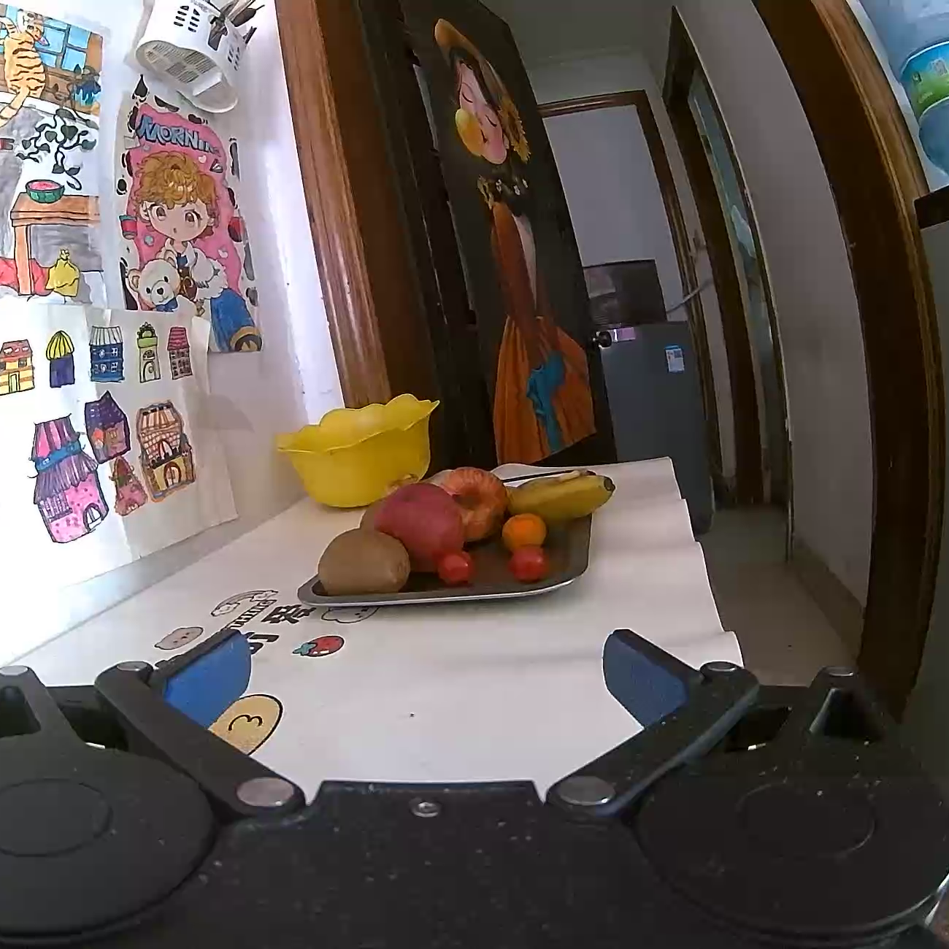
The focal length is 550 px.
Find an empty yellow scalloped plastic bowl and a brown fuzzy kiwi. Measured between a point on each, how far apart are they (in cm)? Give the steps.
Empty yellow scalloped plastic bowl: pixel (358, 455), depth: about 63.4 cm
Brown fuzzy kiwi: pixel (364, 562), depth: about 37.3 cm
Gap across the image: about 10.2 cm
Depth gap = 63.4 - 37.3 = 26.1 cm
Distance = sqrt(gap across the image^2 + depth gap^2) = sqrt(10.2^2 + 26.1^2) = 28.0 cm
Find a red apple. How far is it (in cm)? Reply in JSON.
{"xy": [421, 523], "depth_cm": 38.9}
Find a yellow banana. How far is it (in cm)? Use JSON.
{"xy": [559, 497], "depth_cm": 41.3}
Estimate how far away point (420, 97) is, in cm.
97.1
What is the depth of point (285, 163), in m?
0.747
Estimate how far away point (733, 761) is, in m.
0.056
